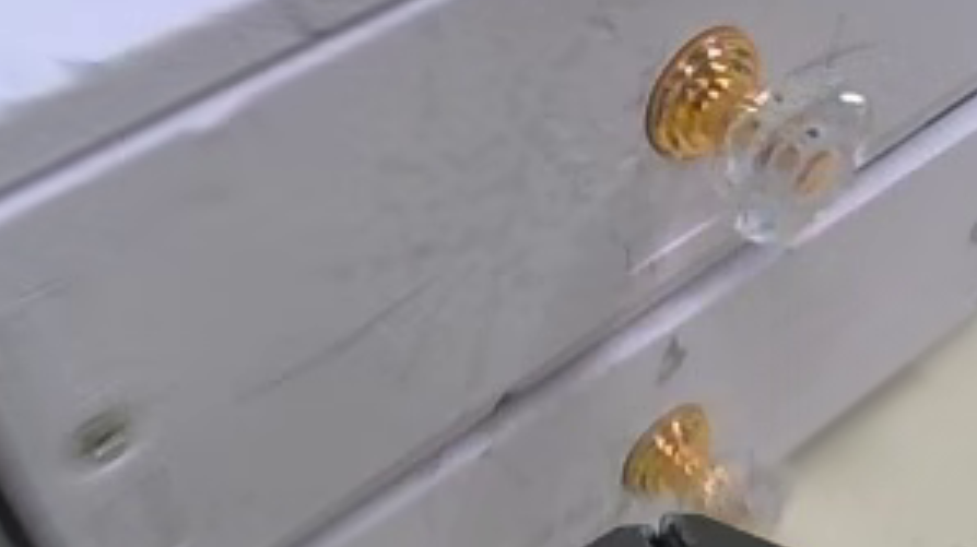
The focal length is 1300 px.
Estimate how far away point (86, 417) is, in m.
0.098
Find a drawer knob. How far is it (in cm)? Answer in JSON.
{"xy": [670, 466], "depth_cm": 16.2}
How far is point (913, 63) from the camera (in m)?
0.149
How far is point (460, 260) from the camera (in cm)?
11.6
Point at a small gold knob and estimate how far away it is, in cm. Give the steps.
Pixel: (709, 80)
Endpoints: (660, 152), (744, 34)
Apparent size = sqrt((744 - 660)^2 + (152 - 34)^2) = 145 px
Actual size ≈ 1.4 cm
Distance from the camera = focal length * actual size / apparent size = 1300 * 1.4 / 145 = 12.6 cm
